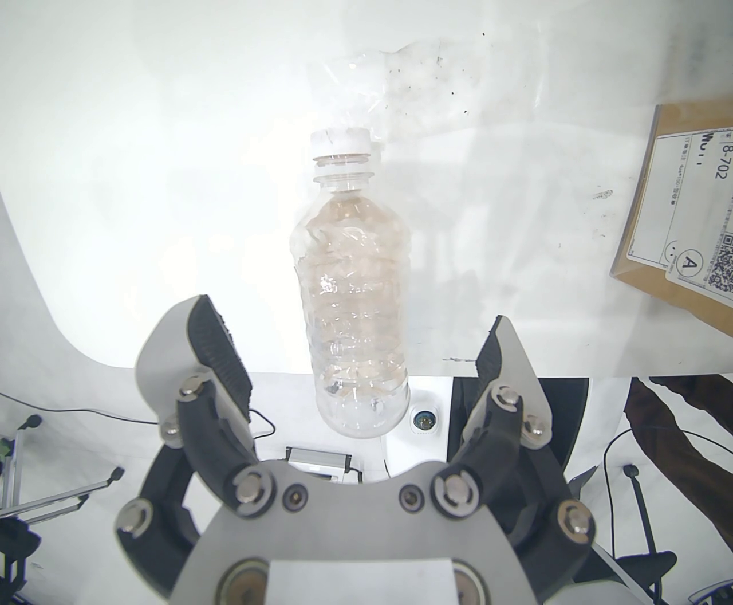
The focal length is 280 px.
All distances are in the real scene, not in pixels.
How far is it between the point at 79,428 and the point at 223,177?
168.3 centimetres

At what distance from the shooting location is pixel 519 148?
15.9 cm

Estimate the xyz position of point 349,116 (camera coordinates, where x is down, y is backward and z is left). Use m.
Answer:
(-0.110, -0.156, 0.004)

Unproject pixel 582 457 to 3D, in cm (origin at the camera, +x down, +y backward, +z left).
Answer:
(39.2, -66.2, -58.4)

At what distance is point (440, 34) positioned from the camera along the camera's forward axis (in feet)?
0.449

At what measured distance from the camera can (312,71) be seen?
0.484 ft

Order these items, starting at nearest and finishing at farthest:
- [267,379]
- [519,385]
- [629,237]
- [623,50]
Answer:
[519,385] → [623,50] → [629,237] → [267,379]

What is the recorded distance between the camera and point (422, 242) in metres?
0.187

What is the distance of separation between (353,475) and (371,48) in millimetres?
1317

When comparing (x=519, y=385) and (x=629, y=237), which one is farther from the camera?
(x=629, y=237)

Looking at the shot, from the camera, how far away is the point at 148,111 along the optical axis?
158 mm

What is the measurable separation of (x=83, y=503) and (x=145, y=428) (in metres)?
0.884

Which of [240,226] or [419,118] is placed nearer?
[419,118]

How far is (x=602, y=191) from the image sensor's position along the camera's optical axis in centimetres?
16.6

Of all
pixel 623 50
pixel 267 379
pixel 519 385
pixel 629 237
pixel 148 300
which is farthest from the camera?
pixel 267 379

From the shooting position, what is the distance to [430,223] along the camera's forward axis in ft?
0.593

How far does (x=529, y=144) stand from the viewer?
157 millimetres

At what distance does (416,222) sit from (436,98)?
7.0 cm

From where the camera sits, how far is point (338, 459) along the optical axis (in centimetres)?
113.0

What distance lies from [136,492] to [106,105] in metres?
1.916

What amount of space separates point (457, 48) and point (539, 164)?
81 millimetres

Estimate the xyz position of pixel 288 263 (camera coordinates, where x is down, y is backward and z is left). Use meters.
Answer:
(-0.030, -0.198, 0.048)

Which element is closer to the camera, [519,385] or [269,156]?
[519,385]
